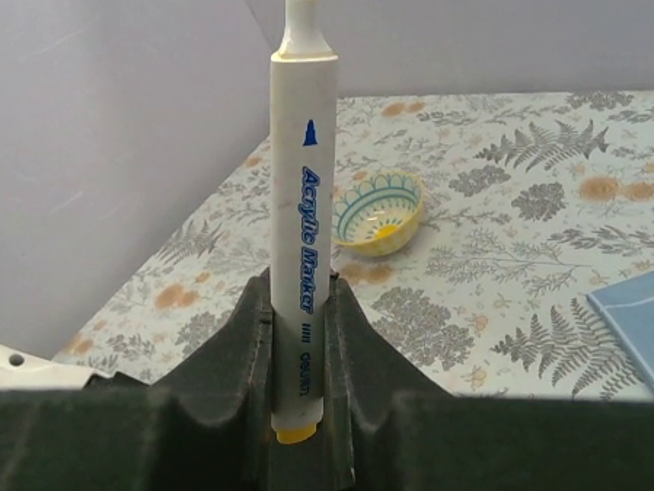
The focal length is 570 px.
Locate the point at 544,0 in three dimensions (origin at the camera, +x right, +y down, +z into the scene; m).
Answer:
(0.266, -0.300, 0.693)

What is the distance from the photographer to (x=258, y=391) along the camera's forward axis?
86 millimetres

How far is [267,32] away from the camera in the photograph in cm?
103.1

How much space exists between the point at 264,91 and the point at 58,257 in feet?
1.555

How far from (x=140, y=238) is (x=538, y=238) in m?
0.619

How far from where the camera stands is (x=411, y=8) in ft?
2.674

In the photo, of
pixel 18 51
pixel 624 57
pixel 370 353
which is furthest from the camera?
pixel 18 51

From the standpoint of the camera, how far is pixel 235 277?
30.27 inches

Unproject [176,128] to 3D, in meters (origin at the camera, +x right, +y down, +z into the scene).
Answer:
(-0.251, -0.195, 0.942)

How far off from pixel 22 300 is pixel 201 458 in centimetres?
87.7

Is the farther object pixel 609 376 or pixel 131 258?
pixel 131 258

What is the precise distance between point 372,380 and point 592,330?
47.2cm

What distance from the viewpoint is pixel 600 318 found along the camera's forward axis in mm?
499

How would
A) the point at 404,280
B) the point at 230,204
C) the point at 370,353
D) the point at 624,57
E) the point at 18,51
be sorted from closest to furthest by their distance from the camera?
the point at 370,353 → the point at 404,280 → the point at 624,57 → the point at 18,51 → the point at 230,204

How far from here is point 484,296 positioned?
572 mm

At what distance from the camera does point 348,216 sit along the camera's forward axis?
27.59 inches

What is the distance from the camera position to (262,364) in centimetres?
9.4

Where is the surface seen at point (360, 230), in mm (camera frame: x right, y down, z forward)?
(40, -18, 701)

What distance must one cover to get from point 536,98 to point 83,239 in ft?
2.254

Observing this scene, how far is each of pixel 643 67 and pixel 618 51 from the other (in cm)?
3.5

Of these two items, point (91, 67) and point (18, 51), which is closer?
point (18, 51)

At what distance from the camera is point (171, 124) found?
3.056 ft

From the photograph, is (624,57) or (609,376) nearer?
(609,376)
